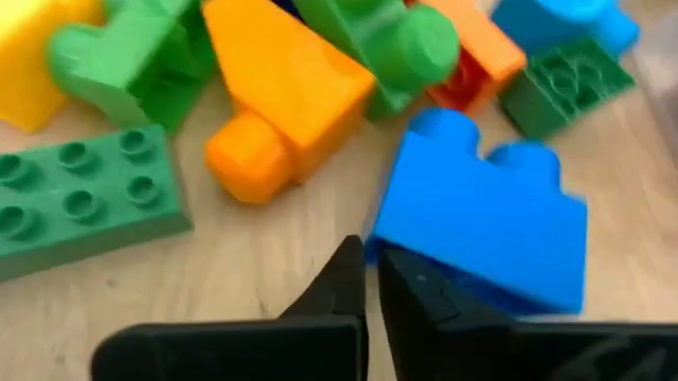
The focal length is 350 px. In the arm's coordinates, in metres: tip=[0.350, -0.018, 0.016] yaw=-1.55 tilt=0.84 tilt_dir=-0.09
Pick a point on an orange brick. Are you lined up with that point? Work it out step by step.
Orange brick: at (300, 86)
Where the gripper would land if lowered vertically: (373, 249)
Error right in the image ≈ -0.026 m
Error up in the image ≈ 0.045 m
Image right, in the arm's axes = (cos(yaw), sin(yaw)) = (cos(-1.55), sin(-1.55)) = (0.021, -1.000)
Image up, in the arm's axes = (-sin(yaw), cos(yaw)) = (1.000, 0.021)
Move = error right × image right + error up × image up = -0.026 × (0.021, -1.000) + 0.045 × (1.000, 0.021) = (0.044, 0.027) m
Goal = tip + move = (0.350, -0.018) + (0.044, 0.027) = (0.394, 0.009) m
Length of the move = √(0.044² + 0.027²) = 0.052 m
Lined up (within 0.02 m)? 0.052 ≥ 0.02, so no
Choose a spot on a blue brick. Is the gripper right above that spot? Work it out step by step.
Blue brick: at (483, 215)
Where the gripper would land if lowered vertically: (373, 249)
Error right in the image ≈ 0.031 m
Error up in the image ≈ 0.007 m
Image right, in the arm's axes = (cos(yaw), sin(yaw)) = (cos(-1.55), sin(-1.55)) = (0.021, -1.000)
Image up, in the arm's axes = (-sin(yaw), cos(yaw)) = (1.000, 0.021)
Move = error right × image right + error up × image up = 0.031 × (0.021, -1.000) + 0.007 × (1.000, 0.021) = (0.008, -0.031) m
Goal = tip + move = (0.350, -0.018) + (0.008, -0.031) = (0.358, -0.049) m
Length of the move = √(0.008² + (-0.031)²) = 0.032 m
Lined up (within 0.02 m)? 0.032 ≥ 0.02, so no
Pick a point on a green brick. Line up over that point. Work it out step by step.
Green brick: at (92, 196)
Where the gripper would land if lowered vertically: (373, 249)
Error right in the image ≈ -0.082 m
Error up in the image ≈ 0.009 m
Image right, in the arm's axes = (cos(yaw), sin(yaw)) = (cos(-1.55), sin(-1.55)) = (0.021, -1.000)
Image up, in the arm's axes = (-sin(yaw), cos(yaw)) = (1.000, 0.021)
Move = error right × image right + error up × image up = -0.082 × (0.021, -1.000) + 0.009 × (1.000, 0.021) = (0.007, 0.082) m
Goal = tip + move = (0.350, -0.018) + (0.007, 0.082) = (0.357, 0.064) m
Length of the move = √(0.007² + 0.082²) = 0.082 m
Lined up before moving (within 0.02 m)? 0.082 ≥ 0.02, so no
